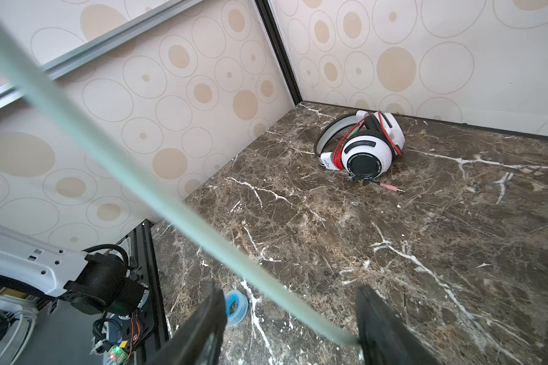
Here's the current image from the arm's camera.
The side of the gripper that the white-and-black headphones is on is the right.
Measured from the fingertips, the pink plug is 37.1 cm away.
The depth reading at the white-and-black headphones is 38.9 cm.
